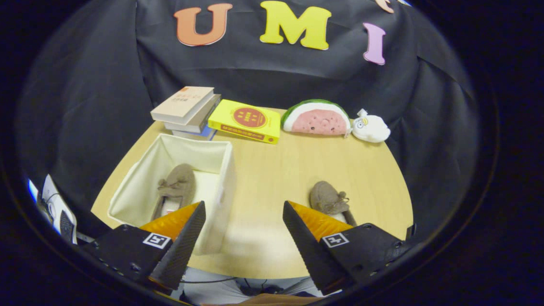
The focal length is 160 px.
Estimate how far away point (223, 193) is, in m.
0.257
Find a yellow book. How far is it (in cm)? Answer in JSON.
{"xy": [247, 120], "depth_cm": 58.8}
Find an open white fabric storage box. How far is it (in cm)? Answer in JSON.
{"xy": [222, 171], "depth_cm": 27.1}
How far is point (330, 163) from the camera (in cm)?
49.3
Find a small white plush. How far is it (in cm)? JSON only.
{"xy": [371, 127], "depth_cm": 53.3}
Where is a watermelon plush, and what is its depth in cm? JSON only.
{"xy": [317, 118], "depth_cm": 56.3}
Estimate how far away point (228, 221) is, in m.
0.322
